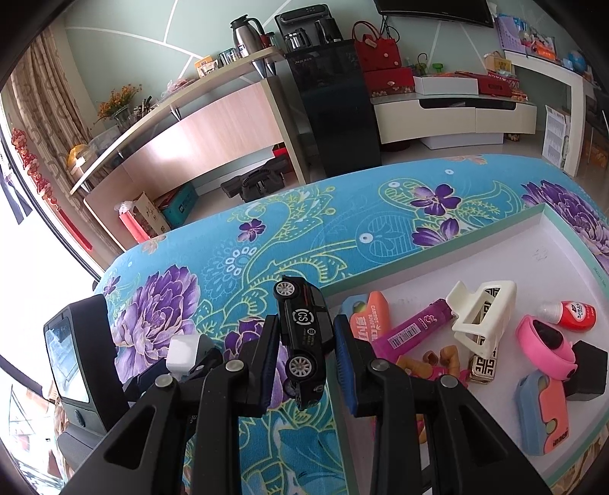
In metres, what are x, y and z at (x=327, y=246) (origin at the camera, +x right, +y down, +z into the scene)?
(0.026, -0.017, 0.256)

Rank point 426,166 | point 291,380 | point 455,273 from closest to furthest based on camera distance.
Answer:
point 291,380 < point 455,273 < point 426,166

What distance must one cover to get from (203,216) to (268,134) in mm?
653

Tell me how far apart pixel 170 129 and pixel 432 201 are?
1478 mm

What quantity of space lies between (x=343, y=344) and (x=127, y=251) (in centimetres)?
58.4

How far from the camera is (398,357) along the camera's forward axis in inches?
5.27

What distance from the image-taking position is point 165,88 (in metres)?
1.001

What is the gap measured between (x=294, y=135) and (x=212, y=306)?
3.275ft

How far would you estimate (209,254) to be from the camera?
320mm

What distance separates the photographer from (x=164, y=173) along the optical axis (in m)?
1.300

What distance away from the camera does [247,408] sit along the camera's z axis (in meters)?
0.065

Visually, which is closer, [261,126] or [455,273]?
[455,273]

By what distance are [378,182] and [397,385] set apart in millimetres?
288

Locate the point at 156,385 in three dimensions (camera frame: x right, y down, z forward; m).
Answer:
(-0.051, 0.043, 0.061)

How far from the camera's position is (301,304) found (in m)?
0.123

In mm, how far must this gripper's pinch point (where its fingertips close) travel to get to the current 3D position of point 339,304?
78

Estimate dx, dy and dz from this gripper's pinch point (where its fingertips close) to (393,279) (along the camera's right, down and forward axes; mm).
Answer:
(78, -21, 64)

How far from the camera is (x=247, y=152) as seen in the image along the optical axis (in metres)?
1.267

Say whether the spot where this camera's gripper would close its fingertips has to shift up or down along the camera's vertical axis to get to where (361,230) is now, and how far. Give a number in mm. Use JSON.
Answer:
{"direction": "up", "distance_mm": 72}

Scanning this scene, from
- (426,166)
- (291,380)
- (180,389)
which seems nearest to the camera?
(180,389)

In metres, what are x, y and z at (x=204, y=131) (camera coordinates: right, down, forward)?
(-0.584, -0.766, 1.131)

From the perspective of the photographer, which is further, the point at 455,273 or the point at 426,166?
the point at 426,166

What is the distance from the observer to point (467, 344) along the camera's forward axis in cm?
12.8

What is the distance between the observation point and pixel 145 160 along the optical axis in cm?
120.8

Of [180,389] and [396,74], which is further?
[396,74]

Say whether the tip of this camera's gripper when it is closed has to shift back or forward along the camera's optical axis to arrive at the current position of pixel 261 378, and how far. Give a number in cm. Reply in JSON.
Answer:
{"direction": "back", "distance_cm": 5.5}

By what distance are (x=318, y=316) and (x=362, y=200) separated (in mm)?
209
